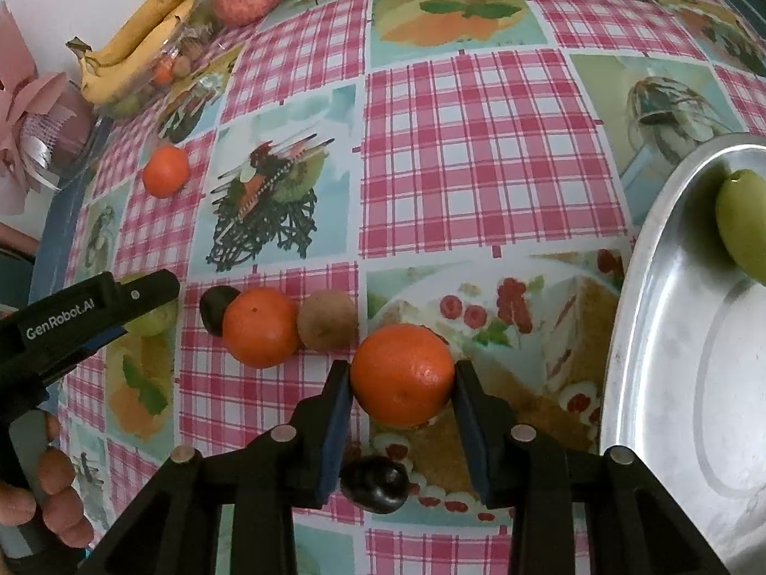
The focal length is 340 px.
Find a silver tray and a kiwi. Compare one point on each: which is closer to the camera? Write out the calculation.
Silver tray: at (653, 246), depth: about 8.7 cm
Kiwi: at (327, 320), depth: about 12.6 cm
Comparison: 8.7 < 12.6
Answer: silver tray
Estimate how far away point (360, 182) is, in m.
0.159
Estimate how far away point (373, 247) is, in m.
0.149
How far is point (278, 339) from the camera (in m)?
0.127
